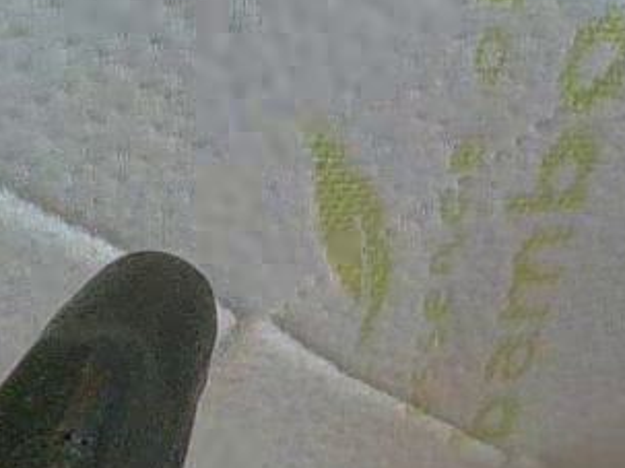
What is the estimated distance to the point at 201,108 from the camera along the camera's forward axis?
0.148 m

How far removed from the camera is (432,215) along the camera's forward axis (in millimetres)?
173

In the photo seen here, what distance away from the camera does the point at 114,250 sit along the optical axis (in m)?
0.166

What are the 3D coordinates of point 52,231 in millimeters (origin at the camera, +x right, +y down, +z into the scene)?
(-48, 0, 161)

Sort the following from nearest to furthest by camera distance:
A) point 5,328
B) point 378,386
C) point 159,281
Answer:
1. point 159,281
2. point 5,328
3. point 378,386

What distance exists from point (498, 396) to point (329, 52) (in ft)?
0.376

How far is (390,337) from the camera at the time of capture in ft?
0.643

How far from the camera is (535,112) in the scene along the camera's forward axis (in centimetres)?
15.9

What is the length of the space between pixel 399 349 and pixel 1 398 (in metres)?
0.136

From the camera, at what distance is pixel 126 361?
77mm

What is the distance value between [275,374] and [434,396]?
0.044 m

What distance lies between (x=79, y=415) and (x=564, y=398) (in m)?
0.181

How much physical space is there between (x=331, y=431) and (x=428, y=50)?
0.363 feet

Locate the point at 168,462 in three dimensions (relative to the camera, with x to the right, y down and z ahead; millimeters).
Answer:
(-14, 23, 83)

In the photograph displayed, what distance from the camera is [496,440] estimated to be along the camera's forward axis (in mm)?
232

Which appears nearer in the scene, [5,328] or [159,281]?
[159,281]

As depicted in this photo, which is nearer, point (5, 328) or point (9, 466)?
point (9, 466)

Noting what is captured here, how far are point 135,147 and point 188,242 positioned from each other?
2.4 centimetres

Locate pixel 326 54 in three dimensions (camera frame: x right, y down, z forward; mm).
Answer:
(3, -30, 145)

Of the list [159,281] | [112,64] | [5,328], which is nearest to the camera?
[159,281]

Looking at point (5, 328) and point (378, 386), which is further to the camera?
point (378, 386)

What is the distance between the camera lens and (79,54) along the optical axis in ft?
0.457

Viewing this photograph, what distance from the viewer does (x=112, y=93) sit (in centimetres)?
14.4
